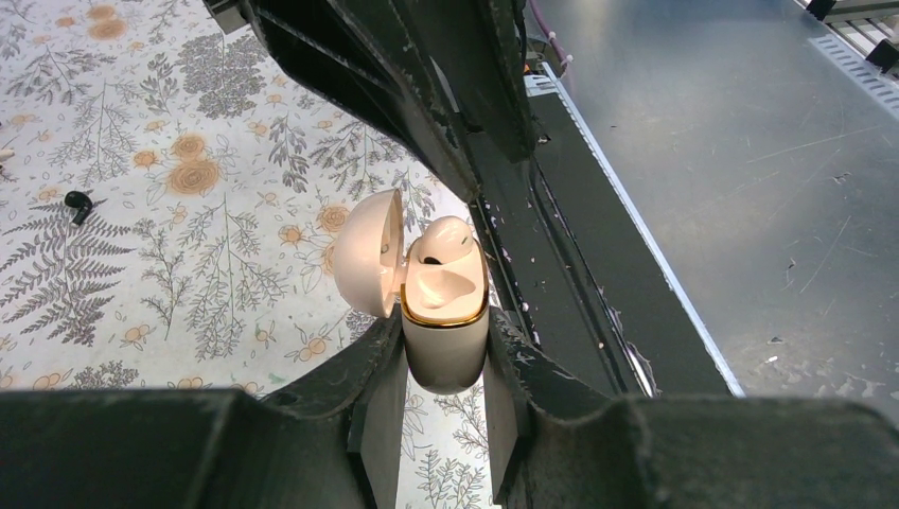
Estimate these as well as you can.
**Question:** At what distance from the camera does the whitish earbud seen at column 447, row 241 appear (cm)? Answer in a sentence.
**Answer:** The whitish earbud seen at column 447, row 241 appears at a camera distance of 13.1 cm.

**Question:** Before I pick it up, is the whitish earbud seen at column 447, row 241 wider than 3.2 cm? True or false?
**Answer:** False

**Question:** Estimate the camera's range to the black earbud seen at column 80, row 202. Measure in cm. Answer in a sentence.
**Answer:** Relative to the camera, the black earbud seen at column 80, row 202 sits at a depth of 37.9 cm.

